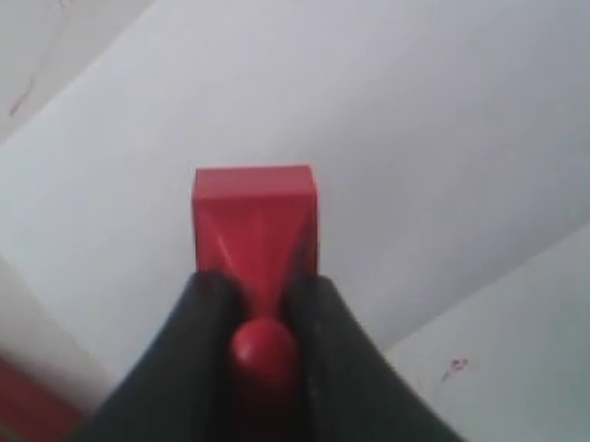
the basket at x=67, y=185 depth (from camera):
not visible
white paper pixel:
x=382, y=76
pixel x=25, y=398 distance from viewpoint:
18.6 centimetres
